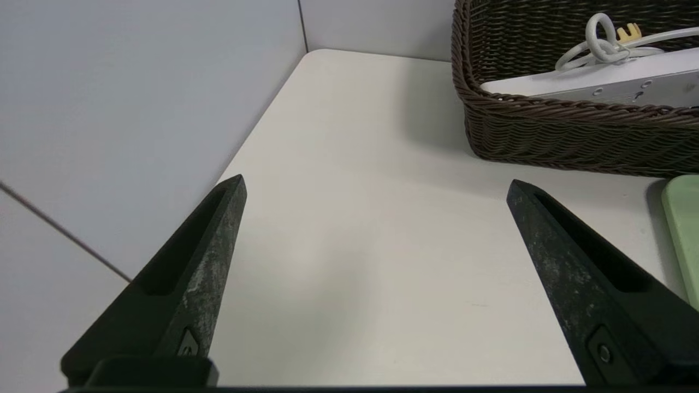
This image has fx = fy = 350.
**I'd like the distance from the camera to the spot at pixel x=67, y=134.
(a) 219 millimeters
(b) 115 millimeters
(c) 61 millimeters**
(a)

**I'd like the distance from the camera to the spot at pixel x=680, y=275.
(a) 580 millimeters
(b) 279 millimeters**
(b)

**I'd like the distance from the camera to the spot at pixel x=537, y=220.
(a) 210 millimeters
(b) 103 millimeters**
(b)

